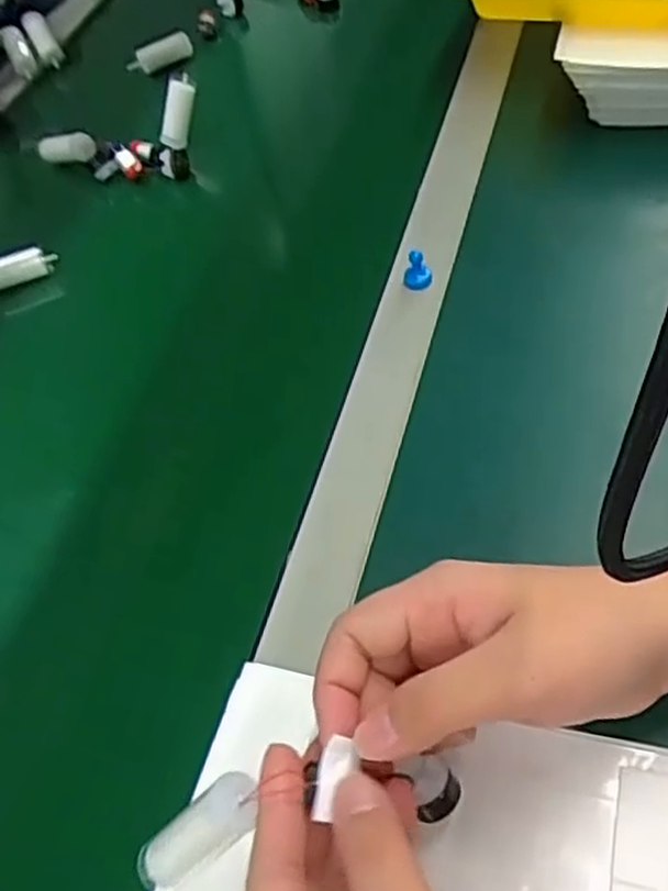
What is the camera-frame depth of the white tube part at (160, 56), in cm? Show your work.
Opposite edges: (127, 69), (191, 40)
Real span across the view ≈ 6.4 cm
Span in pixels = √((191 − 127)² + (69 − 40)²) = 70 px
Focal length ≈ 810 px
Distance = focal length × real span / span in pixels = 810 × 6.4 / 70 = 74.1 cm
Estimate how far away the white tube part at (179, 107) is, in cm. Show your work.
Opposite edges: (184, 72), (172, 150)
Real span across the view ≈ 6.4 cm
Span in pixels = √((184 − 172)² + (150 − 72)²) = 79 px
Distance = focal length × real span / span in pixels = 810 × 6.4 / 79 = 65.6 cm
